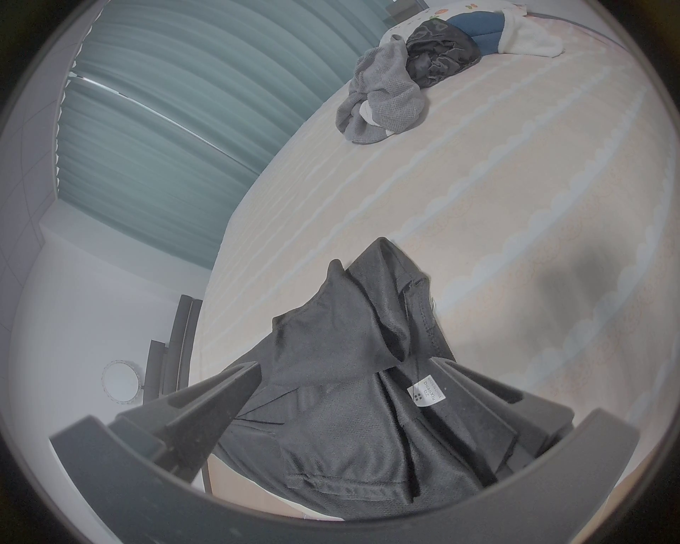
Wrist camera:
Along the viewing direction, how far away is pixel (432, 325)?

roughly 124 millimeters

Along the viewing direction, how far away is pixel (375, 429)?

roughly 109 millimeters

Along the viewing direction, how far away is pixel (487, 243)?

roughly 115 millimeters

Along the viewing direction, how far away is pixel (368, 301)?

roughly 153 millimeters

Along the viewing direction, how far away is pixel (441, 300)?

roughly 128 millimeters

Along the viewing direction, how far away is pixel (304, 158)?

roughly 504 millimeters

